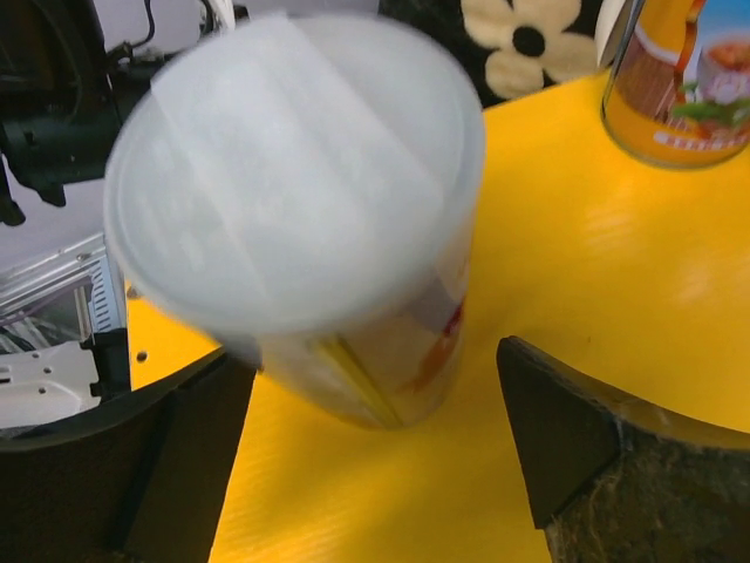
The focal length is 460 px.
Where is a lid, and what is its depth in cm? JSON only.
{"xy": [295, 169], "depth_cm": 7.7}
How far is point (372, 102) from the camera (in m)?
0.082
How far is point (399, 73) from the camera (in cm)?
8.4
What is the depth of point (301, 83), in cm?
8.4
